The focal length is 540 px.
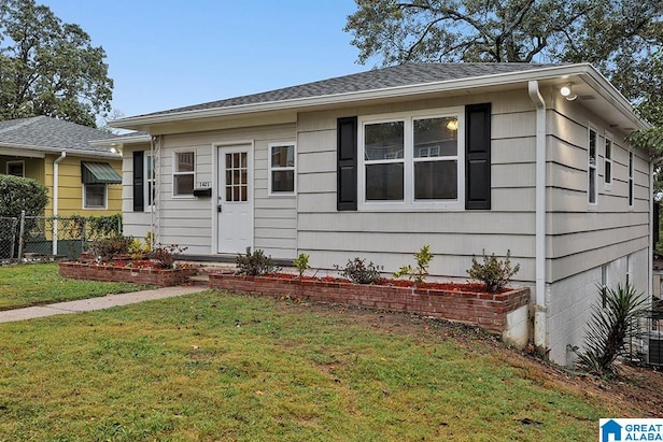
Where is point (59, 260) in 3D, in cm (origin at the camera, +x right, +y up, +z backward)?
(-651, -95, -1302)

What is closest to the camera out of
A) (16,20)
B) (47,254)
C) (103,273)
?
(103,273)

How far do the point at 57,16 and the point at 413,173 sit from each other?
98.4 feet

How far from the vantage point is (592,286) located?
8726 mm

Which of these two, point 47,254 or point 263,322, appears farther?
point 47,254

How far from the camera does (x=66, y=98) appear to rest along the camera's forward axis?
29933 millimetres

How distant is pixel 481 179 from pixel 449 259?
3.84ft

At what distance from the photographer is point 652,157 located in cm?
1377

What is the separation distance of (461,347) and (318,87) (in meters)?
5.65

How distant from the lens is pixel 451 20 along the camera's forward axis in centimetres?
2262

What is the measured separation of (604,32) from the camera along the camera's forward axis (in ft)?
60.7

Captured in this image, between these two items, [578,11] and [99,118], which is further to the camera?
[99,118]

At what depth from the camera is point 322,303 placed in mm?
7105

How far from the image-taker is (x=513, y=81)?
6.48m

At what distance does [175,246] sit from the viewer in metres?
10.4

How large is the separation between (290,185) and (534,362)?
17.0 ft

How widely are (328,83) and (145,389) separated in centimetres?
718

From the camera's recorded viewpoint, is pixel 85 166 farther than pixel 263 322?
Yes

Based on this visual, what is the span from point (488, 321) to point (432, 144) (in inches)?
105

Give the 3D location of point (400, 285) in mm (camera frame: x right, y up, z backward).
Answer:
(901, -837, -7014)

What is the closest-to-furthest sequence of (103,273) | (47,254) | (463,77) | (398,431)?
1. (398,431)
2. (463,77)
3. (103,273)
4. (47,254)

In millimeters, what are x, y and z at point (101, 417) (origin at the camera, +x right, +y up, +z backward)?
(-1351, -1158, -3195)

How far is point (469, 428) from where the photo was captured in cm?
345
